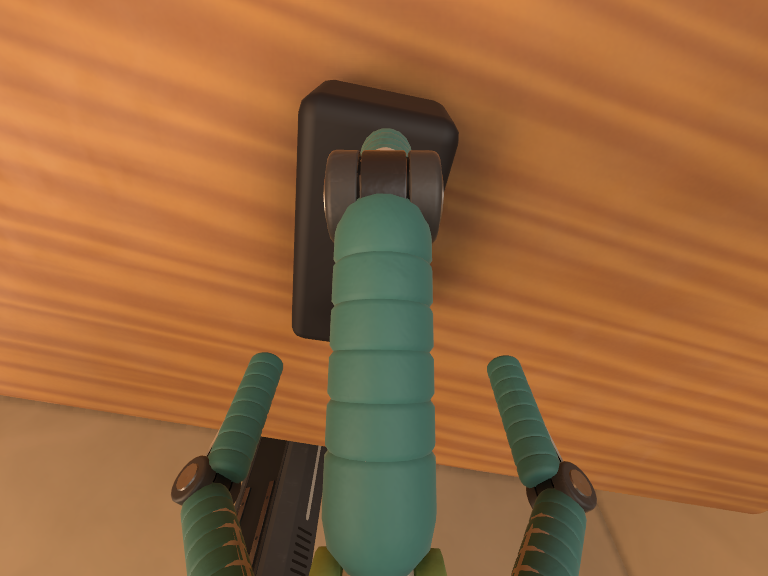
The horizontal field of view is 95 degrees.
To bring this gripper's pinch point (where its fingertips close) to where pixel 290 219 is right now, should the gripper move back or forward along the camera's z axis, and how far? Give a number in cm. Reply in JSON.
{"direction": "forward", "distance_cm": 6.5}

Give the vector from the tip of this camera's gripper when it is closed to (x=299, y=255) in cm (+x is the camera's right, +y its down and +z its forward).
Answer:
(-3.8, -2.3, 2.2)

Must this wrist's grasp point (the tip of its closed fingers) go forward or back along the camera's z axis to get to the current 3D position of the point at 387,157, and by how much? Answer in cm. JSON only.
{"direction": "back", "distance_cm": 8.5}

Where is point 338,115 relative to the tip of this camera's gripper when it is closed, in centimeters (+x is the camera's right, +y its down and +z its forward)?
(-1.6, -6.8, -1.2)

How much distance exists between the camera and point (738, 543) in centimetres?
125.8

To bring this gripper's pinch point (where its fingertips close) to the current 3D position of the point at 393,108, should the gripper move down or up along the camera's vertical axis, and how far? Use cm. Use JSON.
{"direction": "up", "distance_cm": 7.2}

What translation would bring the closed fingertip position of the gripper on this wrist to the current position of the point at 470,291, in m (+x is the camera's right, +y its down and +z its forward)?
(0.055, -0.006, 0.093)

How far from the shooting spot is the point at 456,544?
152.5cm

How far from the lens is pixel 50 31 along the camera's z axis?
0.148 m

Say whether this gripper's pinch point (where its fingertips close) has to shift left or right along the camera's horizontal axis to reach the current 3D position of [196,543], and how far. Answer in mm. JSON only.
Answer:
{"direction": "left", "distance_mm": 48}

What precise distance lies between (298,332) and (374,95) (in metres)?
0.116

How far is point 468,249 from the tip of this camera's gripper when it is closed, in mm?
95

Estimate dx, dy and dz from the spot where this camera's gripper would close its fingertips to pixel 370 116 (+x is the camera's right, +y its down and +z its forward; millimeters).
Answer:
(-5, -68, -12)

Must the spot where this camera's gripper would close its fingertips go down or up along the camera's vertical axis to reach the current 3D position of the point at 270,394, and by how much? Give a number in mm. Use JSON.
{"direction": "down", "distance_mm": 33}

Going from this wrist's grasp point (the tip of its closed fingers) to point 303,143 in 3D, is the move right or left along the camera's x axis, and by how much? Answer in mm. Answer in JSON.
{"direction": "left", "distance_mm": 30}

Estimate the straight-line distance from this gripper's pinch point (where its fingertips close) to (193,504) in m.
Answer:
0.083

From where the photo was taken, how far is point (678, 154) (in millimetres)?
173

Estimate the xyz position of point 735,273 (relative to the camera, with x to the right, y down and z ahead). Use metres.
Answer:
(0.215, -0.009, 0.214)
